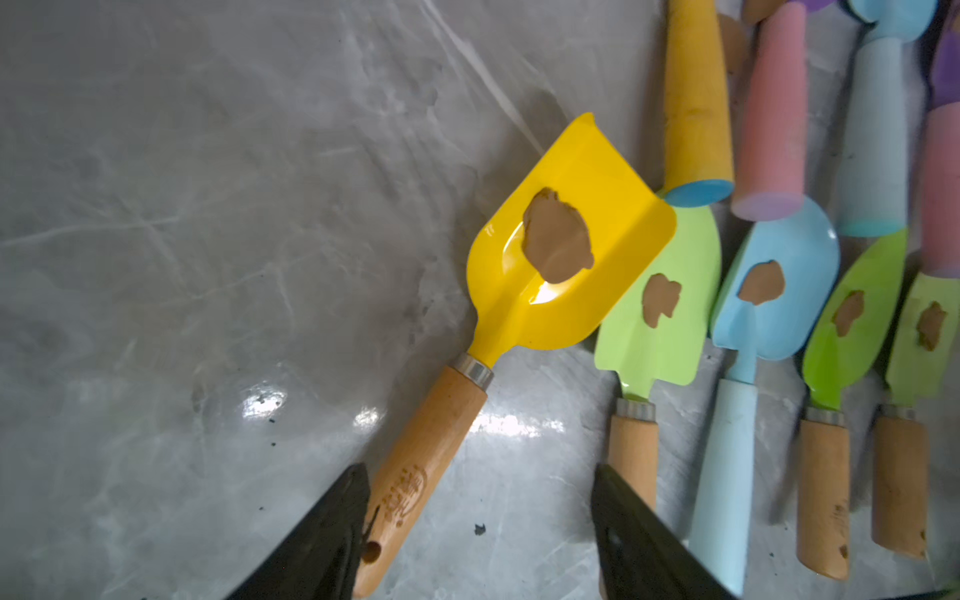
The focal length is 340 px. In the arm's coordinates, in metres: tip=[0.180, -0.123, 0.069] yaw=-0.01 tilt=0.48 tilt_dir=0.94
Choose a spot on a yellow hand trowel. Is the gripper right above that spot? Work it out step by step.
Yellow hand trowel: at (541, 315)
Spot straight below the gripper: (449, 426)
Gap right in the image ≈ 0.047 m
Gap up in the image ≈ 0.037 m
Image right, in the arm's axes = (cos(yaw), sin(yaw)) = (cos(-0.01), sin(-0.01)) = (1.000, -0.010)
Image up, in the arm's axes = (-sin(yaw), cos(yaw)) = (0.010, 1.000)
Move = gap right × image right + gap up × image up = 0.047 × (1.000, -0.010) + 0.037 × (0.010, 1.000) = (0.047, 0.037) m
Target = tip + move = (0.180, -0.123) + (0.047, 0.037) = (0.227, -0.086) m
Distance to move = √(0.047² + 0.037²) = 0.060 m
Lined up (within 0.02 m)? 0.060 ≥ 0.02, so no
